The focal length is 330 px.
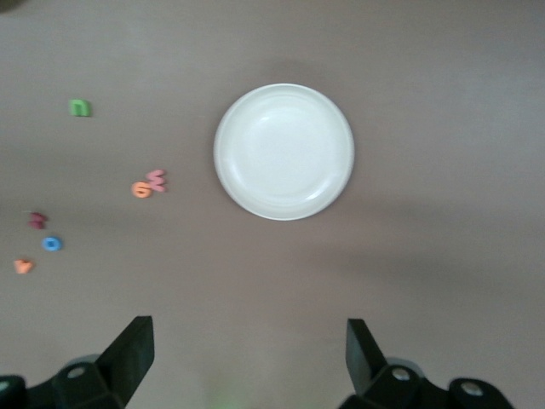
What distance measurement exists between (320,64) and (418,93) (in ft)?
0.483

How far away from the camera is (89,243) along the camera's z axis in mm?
556

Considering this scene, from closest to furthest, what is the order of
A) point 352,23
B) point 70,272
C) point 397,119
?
1. point 352,23
2. point 397,119
3. point 70,272

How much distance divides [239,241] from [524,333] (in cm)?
51.0

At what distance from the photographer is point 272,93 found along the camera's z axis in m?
0.468

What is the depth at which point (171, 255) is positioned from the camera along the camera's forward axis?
55.4 centimetres

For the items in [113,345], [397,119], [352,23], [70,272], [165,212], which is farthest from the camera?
[70,272]

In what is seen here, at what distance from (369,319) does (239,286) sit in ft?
0.753

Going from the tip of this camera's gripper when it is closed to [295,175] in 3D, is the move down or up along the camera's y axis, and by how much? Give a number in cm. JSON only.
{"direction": "up", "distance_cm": 10.7}

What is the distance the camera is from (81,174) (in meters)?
0.525

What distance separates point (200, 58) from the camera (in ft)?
1.552

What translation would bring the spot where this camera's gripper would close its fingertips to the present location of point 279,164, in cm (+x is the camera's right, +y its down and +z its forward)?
(1.8, -12.3, 33.9)

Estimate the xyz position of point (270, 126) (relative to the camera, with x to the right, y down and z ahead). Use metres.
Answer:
(-0.006, -0.118, 0.489)

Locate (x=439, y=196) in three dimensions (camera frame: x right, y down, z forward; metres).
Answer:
(0.256, -0.015, 0.508)

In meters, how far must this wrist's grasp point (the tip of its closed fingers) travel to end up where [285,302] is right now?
0.418

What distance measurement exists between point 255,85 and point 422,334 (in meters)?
0.497

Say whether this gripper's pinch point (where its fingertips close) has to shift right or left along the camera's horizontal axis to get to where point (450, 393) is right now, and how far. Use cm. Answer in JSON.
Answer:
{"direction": "right", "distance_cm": 6.4}

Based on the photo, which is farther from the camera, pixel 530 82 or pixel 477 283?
pixel 477 283

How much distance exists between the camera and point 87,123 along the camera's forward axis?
0.504 metres

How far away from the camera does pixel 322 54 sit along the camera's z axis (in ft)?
1.524

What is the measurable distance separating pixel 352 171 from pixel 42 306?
1.955 ft

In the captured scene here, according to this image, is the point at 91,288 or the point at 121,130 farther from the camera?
the point at 91,288

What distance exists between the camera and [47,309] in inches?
23.39

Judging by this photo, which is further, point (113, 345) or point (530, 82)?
point (530, 82)

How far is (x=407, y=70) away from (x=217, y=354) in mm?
566

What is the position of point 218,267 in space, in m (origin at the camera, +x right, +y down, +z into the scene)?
(-0.095, 0.105, 0.556)

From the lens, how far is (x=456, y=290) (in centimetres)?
54.5
